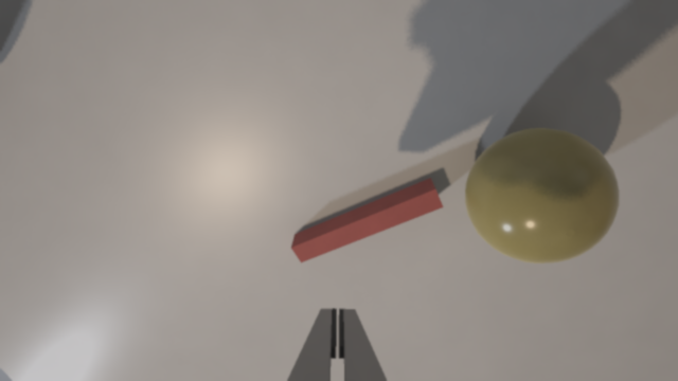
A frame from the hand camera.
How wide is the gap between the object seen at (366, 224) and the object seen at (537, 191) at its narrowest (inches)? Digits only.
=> 0.5
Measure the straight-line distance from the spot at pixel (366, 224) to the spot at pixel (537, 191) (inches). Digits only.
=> 3.2
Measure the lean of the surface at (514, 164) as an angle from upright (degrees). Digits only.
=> 25
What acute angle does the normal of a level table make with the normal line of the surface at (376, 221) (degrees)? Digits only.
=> 0
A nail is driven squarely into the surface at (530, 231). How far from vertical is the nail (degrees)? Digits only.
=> 24
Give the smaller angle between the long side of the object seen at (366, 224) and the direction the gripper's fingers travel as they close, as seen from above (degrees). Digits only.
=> 27
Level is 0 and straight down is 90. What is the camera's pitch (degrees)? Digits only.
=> 63
